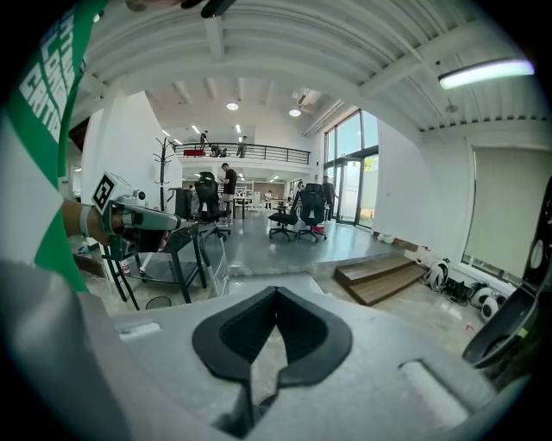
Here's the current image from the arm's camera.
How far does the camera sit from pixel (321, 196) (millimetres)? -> That's 2228 millimetres.
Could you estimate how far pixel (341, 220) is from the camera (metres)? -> The depth is 4.974 metres.
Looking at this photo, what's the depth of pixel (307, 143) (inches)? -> It's 265.8 inches away.
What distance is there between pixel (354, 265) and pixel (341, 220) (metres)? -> Just about 3.583 metres.
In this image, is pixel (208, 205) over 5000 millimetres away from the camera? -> no
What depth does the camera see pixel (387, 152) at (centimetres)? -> Around 253.0 centimetres.
